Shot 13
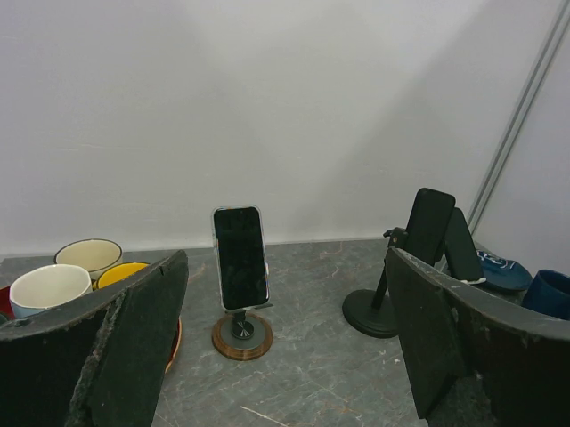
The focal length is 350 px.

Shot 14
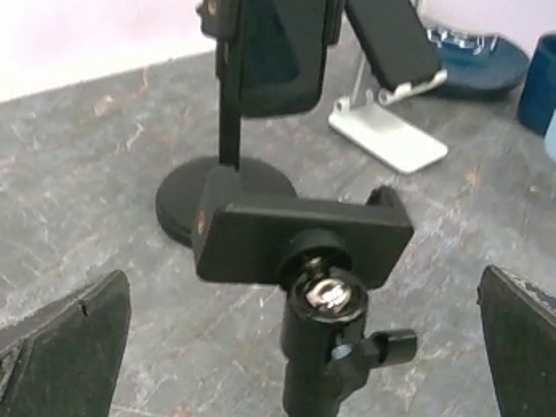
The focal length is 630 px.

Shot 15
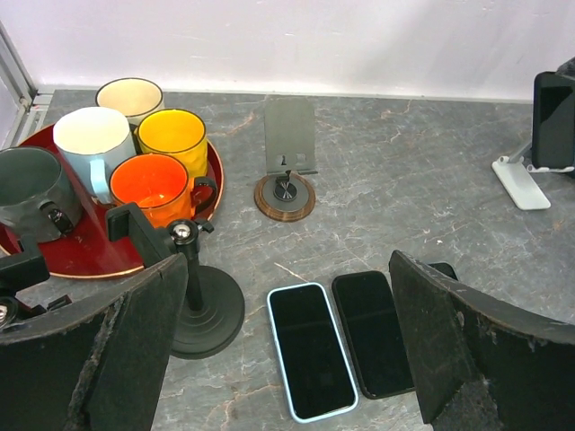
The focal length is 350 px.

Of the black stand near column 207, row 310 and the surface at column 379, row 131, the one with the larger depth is the surface at column 379, row 131.
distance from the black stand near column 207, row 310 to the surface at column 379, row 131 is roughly 0.458 meters
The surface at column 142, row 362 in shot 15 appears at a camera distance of 0.107 meters.
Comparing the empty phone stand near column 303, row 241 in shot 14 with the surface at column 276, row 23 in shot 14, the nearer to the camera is the empty phone stand near column 303, row 241 in shot 14.
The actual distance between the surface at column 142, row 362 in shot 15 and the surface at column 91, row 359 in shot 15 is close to 0.028 meters.
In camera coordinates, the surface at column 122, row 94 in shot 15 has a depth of 0.505 meters.
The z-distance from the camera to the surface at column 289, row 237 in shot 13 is 0.850 meters.
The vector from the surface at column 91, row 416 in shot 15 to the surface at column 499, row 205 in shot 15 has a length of 0.657 meters.
